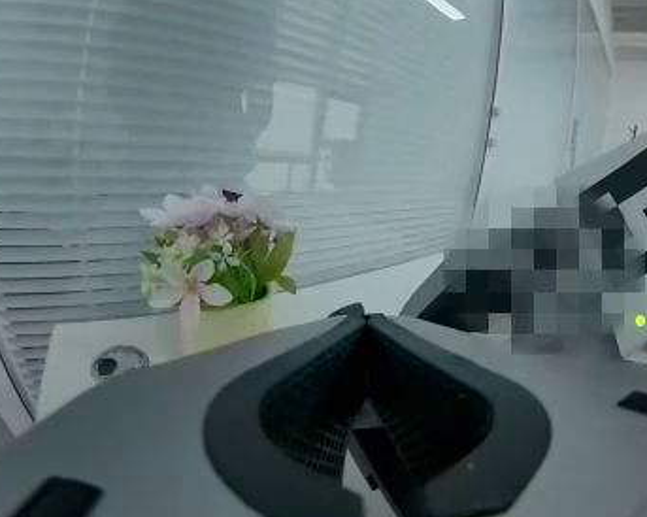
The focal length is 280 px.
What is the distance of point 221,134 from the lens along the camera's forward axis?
14.68 inches

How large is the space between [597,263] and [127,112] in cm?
46.5

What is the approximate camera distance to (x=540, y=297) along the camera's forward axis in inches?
5.19

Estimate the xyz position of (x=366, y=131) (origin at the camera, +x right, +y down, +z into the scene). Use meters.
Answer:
(0.079, -0.237, 0.492)

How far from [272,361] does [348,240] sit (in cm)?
50.0

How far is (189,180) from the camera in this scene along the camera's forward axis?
38.1 cm

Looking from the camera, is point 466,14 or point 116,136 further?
point 466,14

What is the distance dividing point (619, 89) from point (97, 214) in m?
4.147

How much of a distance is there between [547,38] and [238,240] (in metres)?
1.425

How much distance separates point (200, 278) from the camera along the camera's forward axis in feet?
0.881

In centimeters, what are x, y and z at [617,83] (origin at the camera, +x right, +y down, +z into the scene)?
(325.1, -170.3, 174.0)

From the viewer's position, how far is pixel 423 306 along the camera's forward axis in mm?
189

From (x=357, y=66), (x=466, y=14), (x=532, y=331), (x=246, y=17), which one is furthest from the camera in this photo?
(x=466, y=14)

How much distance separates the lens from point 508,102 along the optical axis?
0.704 m

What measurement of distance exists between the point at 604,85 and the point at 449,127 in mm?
2749

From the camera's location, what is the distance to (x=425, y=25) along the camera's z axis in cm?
44.4

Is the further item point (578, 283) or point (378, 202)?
point (378, 202)

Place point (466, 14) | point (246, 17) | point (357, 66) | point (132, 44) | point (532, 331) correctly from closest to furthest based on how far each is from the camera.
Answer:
point (532, 331) → point (132, 44) → point (246, 17) → point (357, 66) → point (466, 14)

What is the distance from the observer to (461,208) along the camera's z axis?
0.763 metres

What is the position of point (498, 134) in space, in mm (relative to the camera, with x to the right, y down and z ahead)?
(554, -367, 731)

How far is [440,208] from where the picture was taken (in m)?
0.706

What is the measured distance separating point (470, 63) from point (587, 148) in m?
2.128

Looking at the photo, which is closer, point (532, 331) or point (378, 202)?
point (532, 331)
